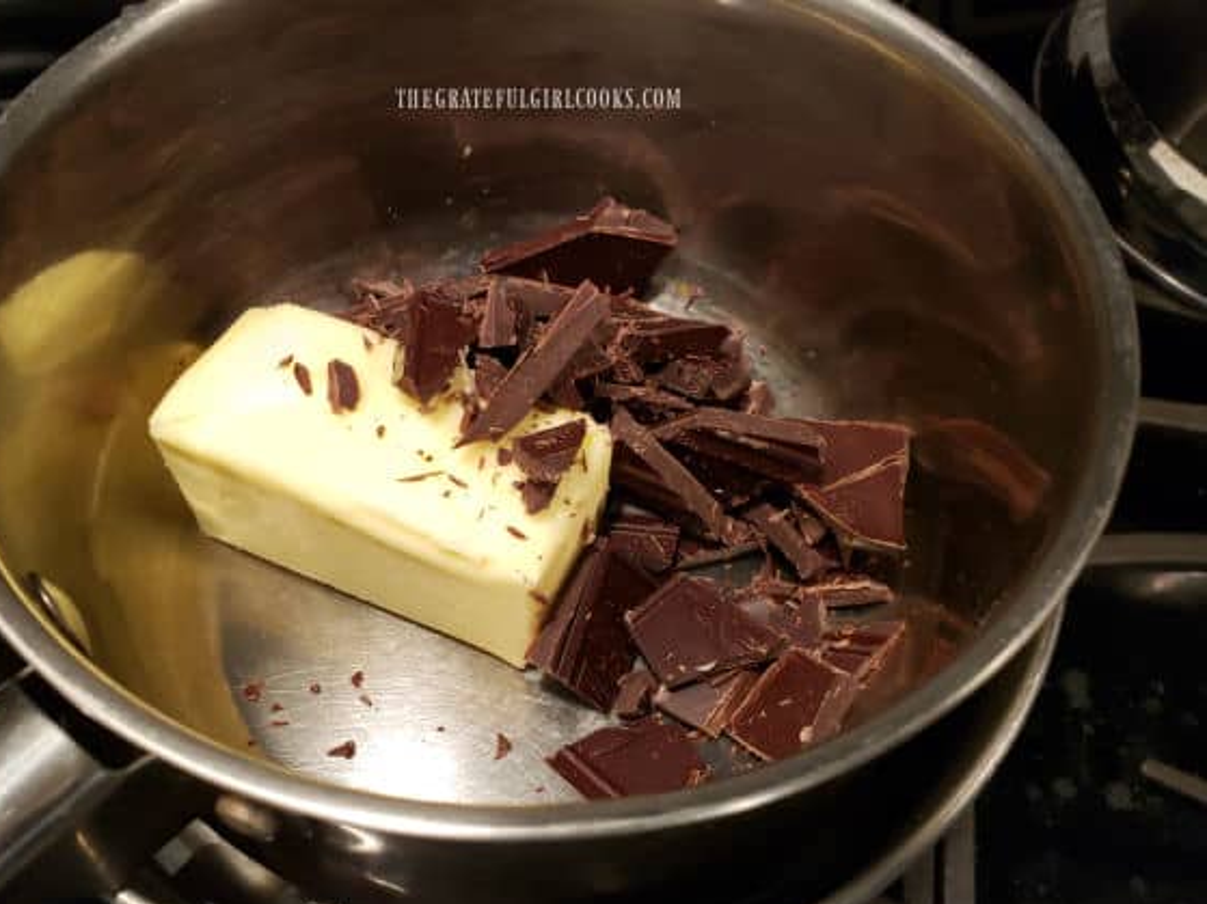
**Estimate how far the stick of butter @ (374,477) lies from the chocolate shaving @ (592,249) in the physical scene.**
70 millimeters

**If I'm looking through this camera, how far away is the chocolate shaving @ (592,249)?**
335 millimeters

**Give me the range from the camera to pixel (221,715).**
312 millimeters

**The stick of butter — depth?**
300 millimeters

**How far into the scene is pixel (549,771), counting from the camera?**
309 millimeters

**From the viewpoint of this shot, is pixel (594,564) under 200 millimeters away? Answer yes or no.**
No

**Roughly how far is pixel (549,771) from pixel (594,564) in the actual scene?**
39 millimeters

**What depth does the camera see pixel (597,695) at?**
309 millimeters

